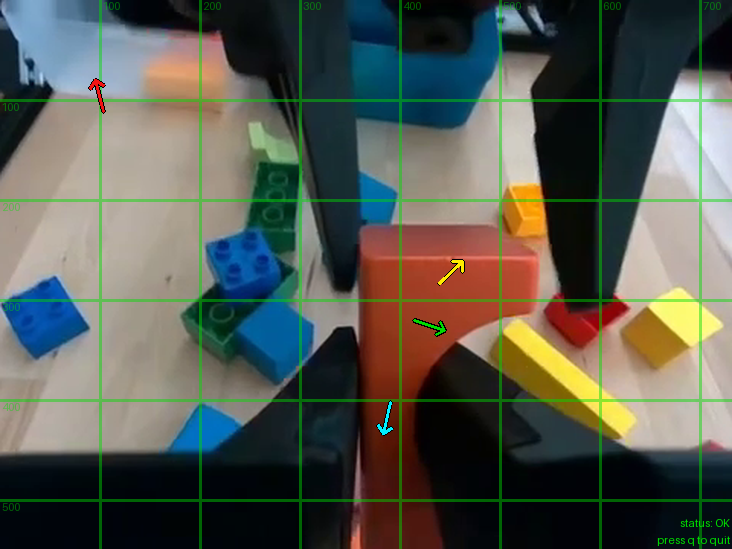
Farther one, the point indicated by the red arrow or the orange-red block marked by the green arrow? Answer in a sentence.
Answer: In this photo, of the point indicated by the red arrow and the orange-red block marked by the green arrow, the more distant one is the point indicated by the red arrow.
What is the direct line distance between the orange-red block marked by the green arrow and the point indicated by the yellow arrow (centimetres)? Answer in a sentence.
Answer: Between the orange-red block marked by the green arrow and the point indicated by the yellow arrow, the distance is 1.2 cm.
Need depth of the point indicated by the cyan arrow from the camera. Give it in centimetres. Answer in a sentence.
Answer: As far as I can tell, the point indicated by the cyan arrow is 9.0 cm from the camera.
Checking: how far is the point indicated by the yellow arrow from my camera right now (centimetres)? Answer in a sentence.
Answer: The point indicated by the yellow arrow has a depth from the camera of 8.2 cm.
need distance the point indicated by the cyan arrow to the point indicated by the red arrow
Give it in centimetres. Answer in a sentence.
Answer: A string stretched from the point indicated by the cyan arrow to the point indicated by the red arrow would measure 42.1 cm.
